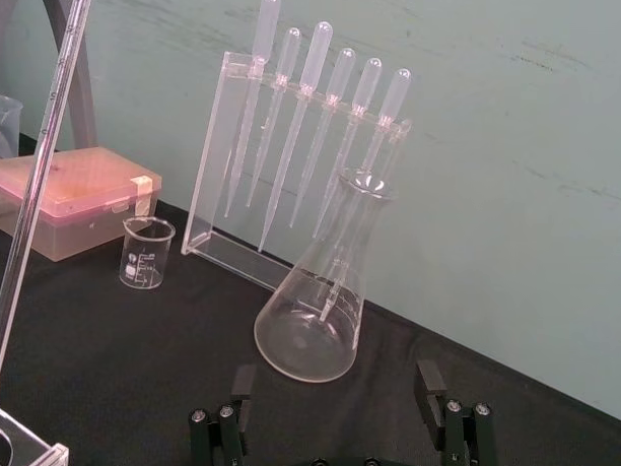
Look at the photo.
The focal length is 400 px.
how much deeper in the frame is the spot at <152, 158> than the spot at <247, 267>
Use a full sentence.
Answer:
The distance from the camera to the spot at <152, 158> minus the distance to the spot at <247, 267> comes out to 37.8 centimeters.
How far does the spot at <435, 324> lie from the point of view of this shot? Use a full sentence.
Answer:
The camera is separated from the spot at <435, 324> by 68.1 centimeters.
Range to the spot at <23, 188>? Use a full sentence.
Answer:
Measured from the camera, the spot at <23, 188> is 31.0 centimeters away.
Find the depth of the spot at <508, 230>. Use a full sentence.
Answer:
Looking through the camera, the spot at <508, 230> is about 59.2 centimeters away.
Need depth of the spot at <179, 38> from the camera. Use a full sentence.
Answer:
The spot at <179, 38> has a depth from the camera of 67.9 centimeters.
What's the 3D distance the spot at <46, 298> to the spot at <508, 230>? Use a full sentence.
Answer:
The straight-line distance between the spot at <46, 298> and the spot at <508, 230> is 57.7 centimeters.
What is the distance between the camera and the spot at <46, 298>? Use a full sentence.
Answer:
Relative to the camera, the spot at <46, 298> sits at a depth of 29.0 centimeters.
